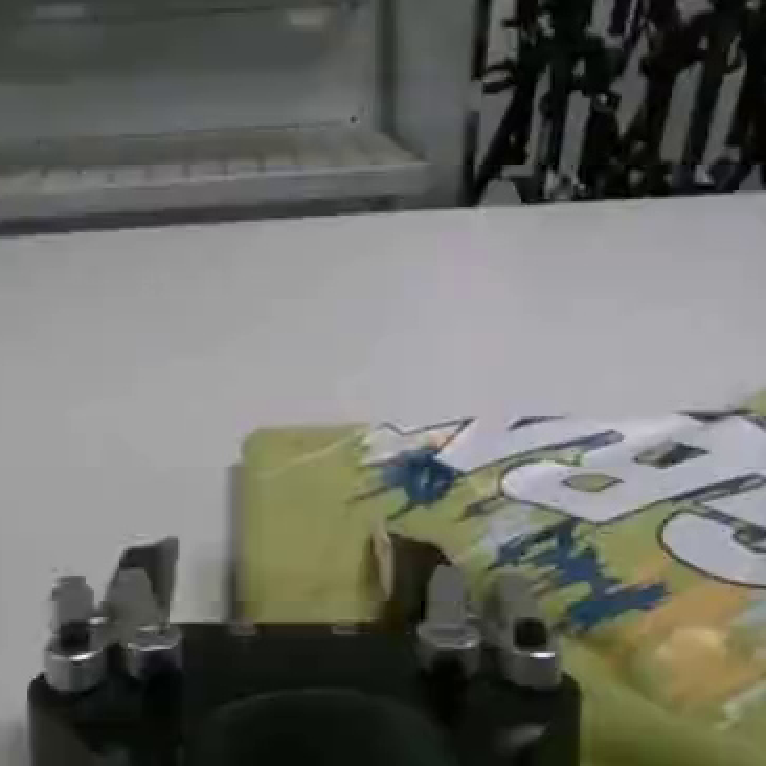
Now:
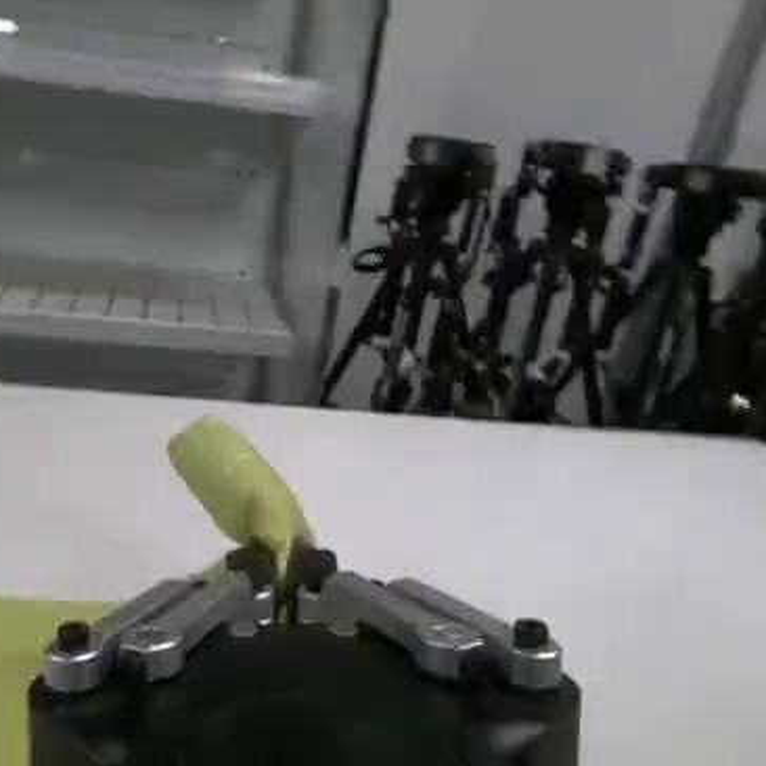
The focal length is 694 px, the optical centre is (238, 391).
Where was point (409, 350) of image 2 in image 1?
[552, 170]
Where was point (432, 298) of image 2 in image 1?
[579, 98]
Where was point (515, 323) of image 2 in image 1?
[679, 116]
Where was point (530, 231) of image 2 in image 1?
[694, 1]
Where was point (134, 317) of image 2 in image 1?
[251, 172]
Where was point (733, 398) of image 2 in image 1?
out of view
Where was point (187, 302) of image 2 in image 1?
[301, 152]
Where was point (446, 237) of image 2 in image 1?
[589, 29]
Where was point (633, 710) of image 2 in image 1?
out of view
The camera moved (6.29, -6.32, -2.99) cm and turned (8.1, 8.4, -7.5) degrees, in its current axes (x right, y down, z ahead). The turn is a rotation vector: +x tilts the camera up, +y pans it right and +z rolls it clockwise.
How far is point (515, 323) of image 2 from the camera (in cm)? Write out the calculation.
In image 1: (679, 116)
Lens distortion: small
With the camera's turn undone = (679, 116) rotated by (-8.1, -8.4, 7.5) degrees = (556, 286)
Disparity in x = 556 − 515 = 41 px
Pixels from centre = 556 − 238 = 318 px
Depth = (focal length × move right − pixels from centre × move ahead) / disparity = (694 × 6.29 − 318 × (-2.99)) / 41 = (4365.26 − (-950.82)) / 41 = 5316.08 / 41 = 129.7 cm
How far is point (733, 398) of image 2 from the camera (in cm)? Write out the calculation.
In image 1: out of view, so can't triangulate
Depth ≈ 124.7 cm
